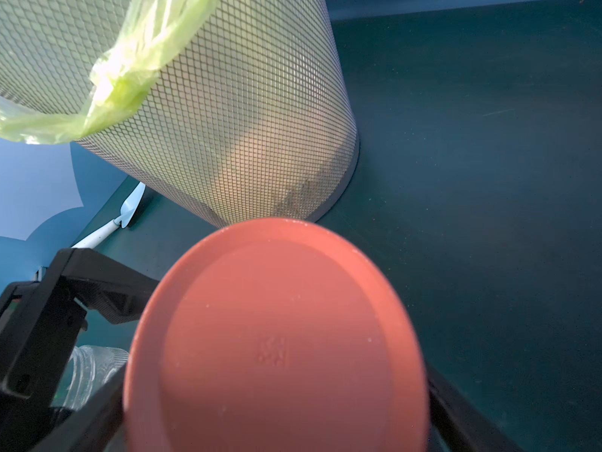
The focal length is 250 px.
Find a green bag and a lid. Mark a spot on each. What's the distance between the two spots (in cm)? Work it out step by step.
Green bag: at (161, 24), depth: about 10.3 cm
Lid: at (277, 355), depth: about 6.6 cm
Offset across the image: about 11.6 cm
Depth offset = 10.3 - 6.6 = 3.7 cm
Distance = sqrt(offset across the image^2 + depth offset^2) = sqrt(11.6^2 + 3.7^2) = 12.2 cm
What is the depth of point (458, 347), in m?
0.166
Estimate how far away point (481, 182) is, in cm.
20.5
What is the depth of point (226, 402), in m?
0.062
